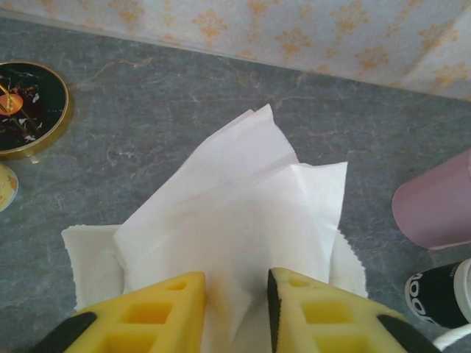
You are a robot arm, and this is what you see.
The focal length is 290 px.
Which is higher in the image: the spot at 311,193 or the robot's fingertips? the spot at 311,193
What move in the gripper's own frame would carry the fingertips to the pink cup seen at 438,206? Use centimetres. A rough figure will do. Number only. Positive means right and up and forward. [+25, -11, +24]
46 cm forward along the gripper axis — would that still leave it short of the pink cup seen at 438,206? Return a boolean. false
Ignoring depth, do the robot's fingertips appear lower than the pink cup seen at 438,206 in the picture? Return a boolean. true
